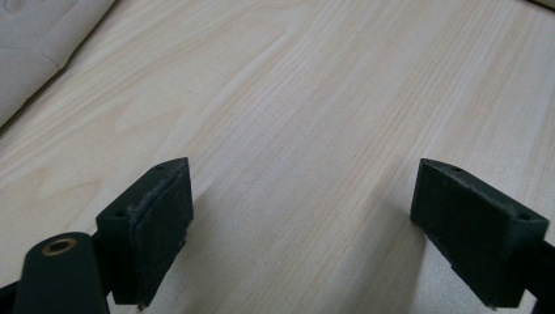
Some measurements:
Estimate the distance from the camera to pixel <236, 18>. Answer in meters. Just the number.
Answer: 0.156
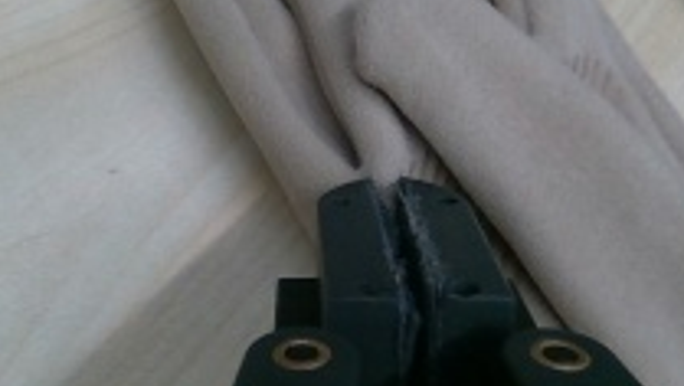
Estimate the distance from the camera to pixel <626, 381>. Answer in meters. Just the number.
Answer: 0.067
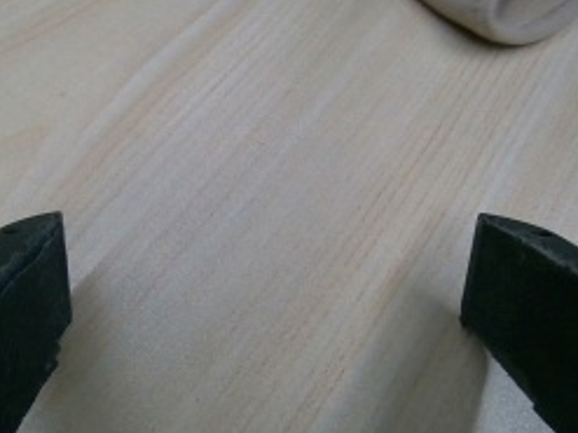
Estimate the distance from the camera to pixel <101, 97>. Answer in meters. Just the number.
Answer: 0.126
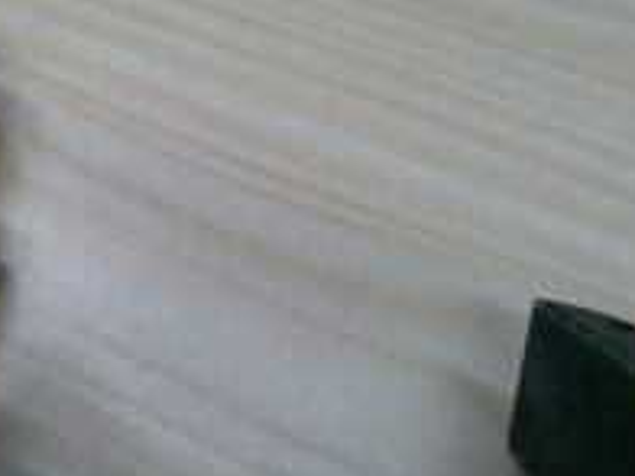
Estimate the distance from the camera to pixel <487, 328>. Answer in meters. Just the number.
Answer: 0.119
